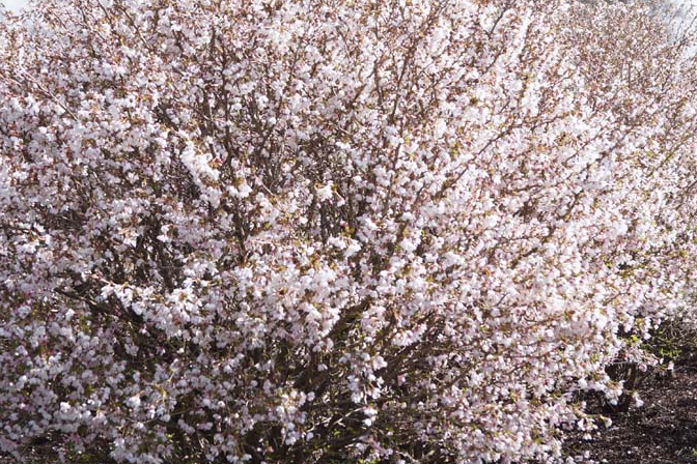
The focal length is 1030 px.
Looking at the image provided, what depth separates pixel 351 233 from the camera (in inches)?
203

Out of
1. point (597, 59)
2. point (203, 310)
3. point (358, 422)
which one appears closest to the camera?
point (203, 310)

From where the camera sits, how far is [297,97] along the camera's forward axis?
16.4 feet

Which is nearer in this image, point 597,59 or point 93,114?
point 93,114

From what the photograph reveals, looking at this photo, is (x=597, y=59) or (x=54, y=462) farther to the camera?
(x=597, y=59)

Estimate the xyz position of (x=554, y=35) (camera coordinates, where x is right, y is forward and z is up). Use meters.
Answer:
(1.58, 7.93, 1.51)

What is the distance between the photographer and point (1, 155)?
5335 mm

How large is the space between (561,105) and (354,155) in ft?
6.43

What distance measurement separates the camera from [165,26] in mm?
5289

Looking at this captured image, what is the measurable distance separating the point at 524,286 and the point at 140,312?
192cm

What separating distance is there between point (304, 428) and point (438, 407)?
0.73 metres

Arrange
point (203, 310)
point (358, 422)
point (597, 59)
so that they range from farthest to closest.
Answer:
1. point (597, 59)
2. point (358, 422)
3. point (203, 310)

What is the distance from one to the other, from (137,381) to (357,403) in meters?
1.17

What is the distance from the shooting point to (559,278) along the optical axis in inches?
209

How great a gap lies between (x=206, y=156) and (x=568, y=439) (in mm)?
5903

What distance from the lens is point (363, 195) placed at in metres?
5.30

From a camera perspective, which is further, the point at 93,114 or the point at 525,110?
the point at 525,110

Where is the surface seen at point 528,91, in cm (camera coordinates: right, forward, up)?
(103, 595, 81)

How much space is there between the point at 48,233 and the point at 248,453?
1507mm

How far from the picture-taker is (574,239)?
5585mm

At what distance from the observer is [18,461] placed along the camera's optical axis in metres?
5.54

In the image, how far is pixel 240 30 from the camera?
5.25 metres

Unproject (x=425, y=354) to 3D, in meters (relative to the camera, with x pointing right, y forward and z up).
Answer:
(0.40, 5.38, -0.64)
